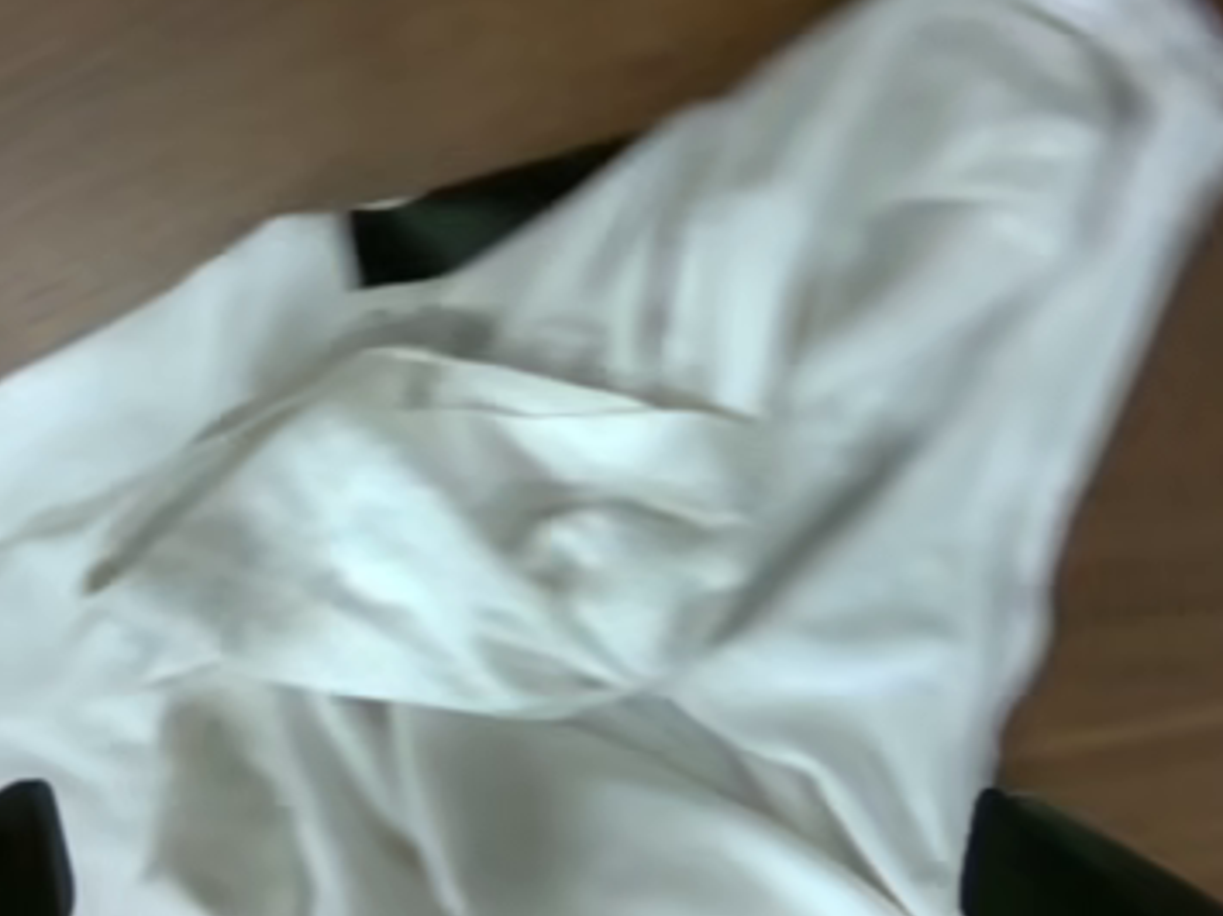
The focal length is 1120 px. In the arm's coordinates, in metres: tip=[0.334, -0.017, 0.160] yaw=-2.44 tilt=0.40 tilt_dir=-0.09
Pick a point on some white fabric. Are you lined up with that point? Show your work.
White fabric: at (477, 594)
Where the gripper would land: (743, 503)
Error right in the picture ≈ -0.054 m
Error up in the picture ≈ -0.020 m
Picture right, in the arm's axes = (cos(yaw), sin(yaw)) = (cos(-2.44), sin(-2.44)) = (-0.764, -0.645)
Picture up, in the arm's axes = (-sin(yaw), cos(yaw)) = (0.645, -0.764)
Move = error right * picture right + error up * picture up = -0.054 * (-0.764, -0.645) + (-0.020) * (0.645, -0.764) = (0.028, 0.050) m
Target = tip + move = (0.334, -0.017) + (0.028, 0.050) = (0.362, 0.033) m
Length of the move = sqrt(0.028^2 + 0.050^2) = 0.057 m
Lined up (within 0.02 m)? 0.057 >= 0.02, so no
